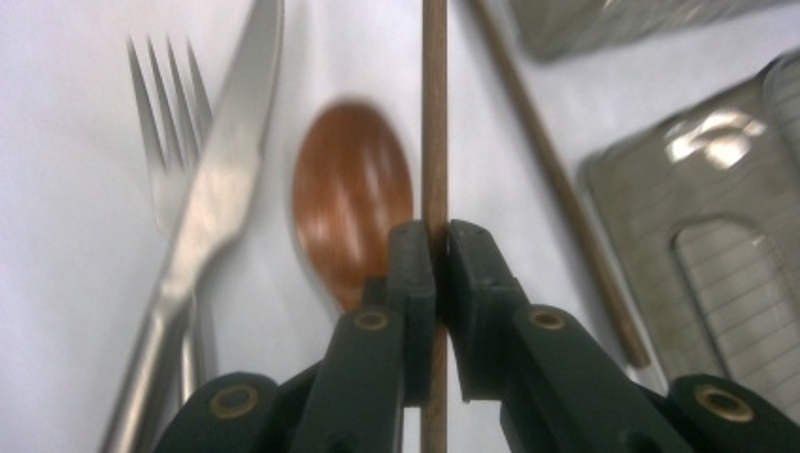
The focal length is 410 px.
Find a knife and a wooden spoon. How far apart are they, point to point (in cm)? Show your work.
Knife: pixel (225, 178), depth ~ 13.2 cm
Wooden spoon: pixel (351, 197), depth ~ 13.3 cm
Offset in the image plane ~ 4.1 cm
Depth offset = 13.3 - 13.2 = 0.1 cm
Total distance = sqrt(offset in the image plane**2 + depth offset**2) = sqrt(4.1**2 + 0.1**2) = 4.1 cm
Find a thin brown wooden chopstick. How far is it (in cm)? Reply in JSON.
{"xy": [634, 348], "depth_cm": 16.3}
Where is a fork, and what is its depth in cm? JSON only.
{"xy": [174, 159], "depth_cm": 14.2}
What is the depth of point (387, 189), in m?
0.14
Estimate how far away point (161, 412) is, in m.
0.13
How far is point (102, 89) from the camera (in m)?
0.14
